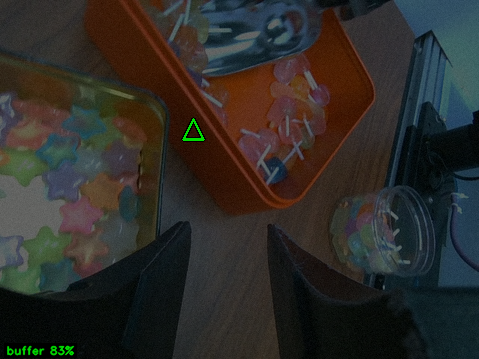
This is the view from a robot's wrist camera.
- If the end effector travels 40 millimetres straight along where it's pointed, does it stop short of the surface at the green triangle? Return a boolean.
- True
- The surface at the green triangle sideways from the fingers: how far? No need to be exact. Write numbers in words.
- Twenty-two millimetres to the left.
